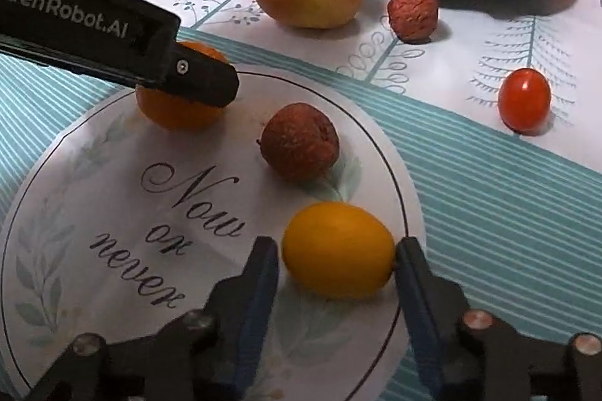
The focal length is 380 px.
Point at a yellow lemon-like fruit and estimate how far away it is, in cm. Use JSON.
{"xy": [335, 248], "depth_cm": 11.1}
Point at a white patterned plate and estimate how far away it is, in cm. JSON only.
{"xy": [121, 229], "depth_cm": 14.3}
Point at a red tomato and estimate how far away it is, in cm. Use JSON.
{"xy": [526, 94], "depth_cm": 15.8}
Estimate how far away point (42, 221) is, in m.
0.144
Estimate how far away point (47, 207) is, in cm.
14.9
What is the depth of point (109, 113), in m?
0.190
